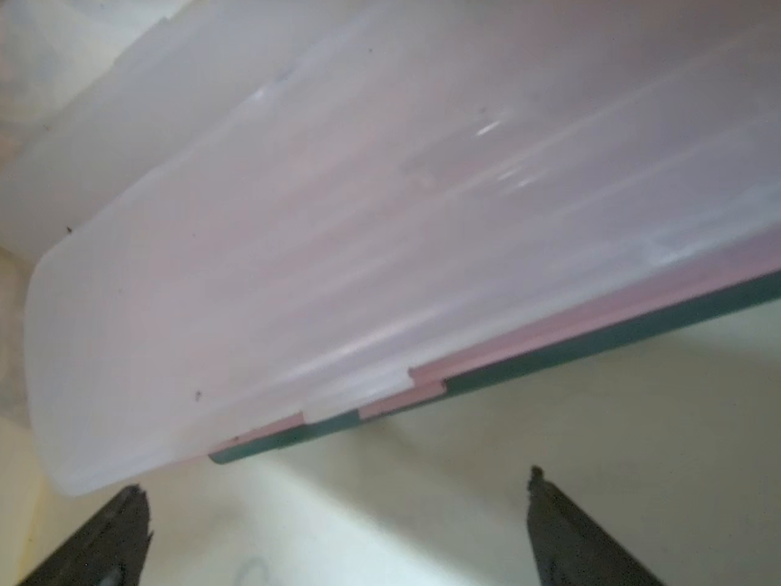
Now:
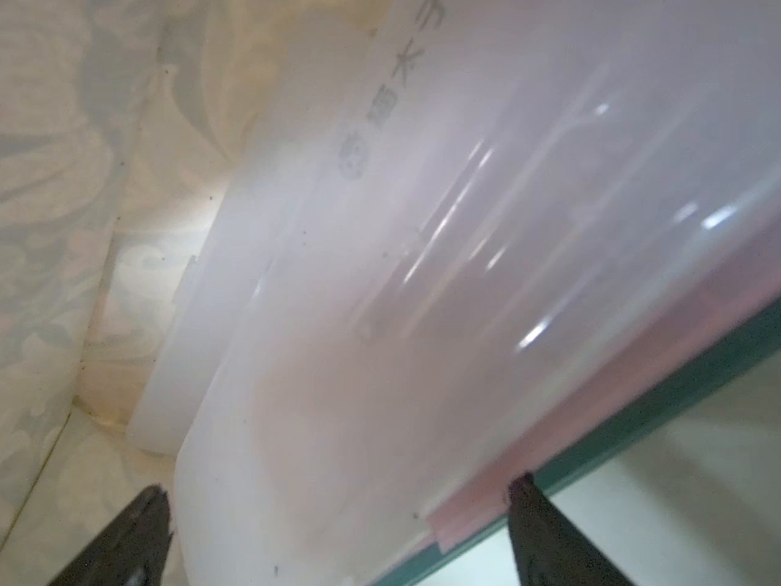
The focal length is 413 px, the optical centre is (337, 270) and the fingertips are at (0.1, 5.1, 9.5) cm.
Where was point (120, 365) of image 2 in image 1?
out of view
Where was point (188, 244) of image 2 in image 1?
[148, 5]
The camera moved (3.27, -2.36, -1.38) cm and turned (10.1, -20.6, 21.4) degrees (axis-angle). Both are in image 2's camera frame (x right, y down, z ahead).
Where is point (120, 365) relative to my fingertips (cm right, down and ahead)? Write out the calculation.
Same point in image 1: out of view, so can't triangulate
Estimated depth ≈ 19.5 cm
Right of the camera ≈ -10.3 cm
Down from the camera ≈ 4.2 cm
Offset = (right, down, depth) − fingertips = (-10.3, 4.2, 19.5) − (0.1, 5.1, 9.5) = (-10.4, -0.9, 10.0) cm
If I closed now, would that point be between the fingertips? no
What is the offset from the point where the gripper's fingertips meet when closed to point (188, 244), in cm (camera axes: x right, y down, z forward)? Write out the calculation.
Same point in image 1: (148, 5)
Lens distortion: small, but non-square pixels can throw off triangulation
Estimated depth ≈ 15.9 cm
Right of the camera = (x − centre x) × depth ÷ focal length = (188 − 337) × 15.9 ÷ 413 = -5.7 cm
Down from the camera = (y − centre y) × depth ÷ focal length = (244 − 270) × 15.9 ÷ 413 = -1.0 cm
Offset = (right, down, depth) − fingertips = (-5.7, -1.0, 15.9) − (0.1, 5.1, 9.5) = (-5.8, -6.1, 6.4) cm
If I closed now, would that point be between the fingertips? no
